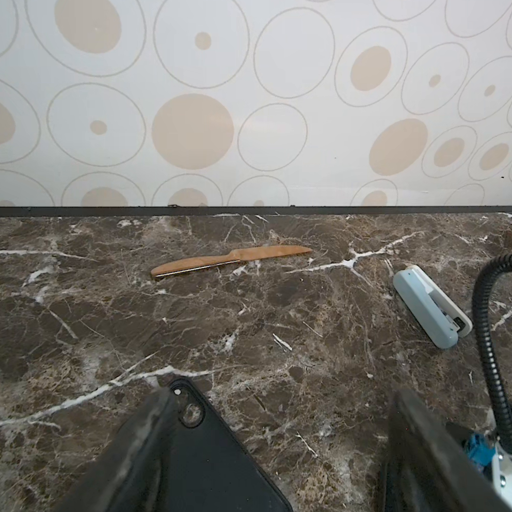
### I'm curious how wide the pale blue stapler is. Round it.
The width across the pale blue stapler works out to 5 centimeters.

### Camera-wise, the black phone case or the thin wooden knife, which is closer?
Between the black phone case and the thin wooden knife, the one closer to the camera is the black phone case.

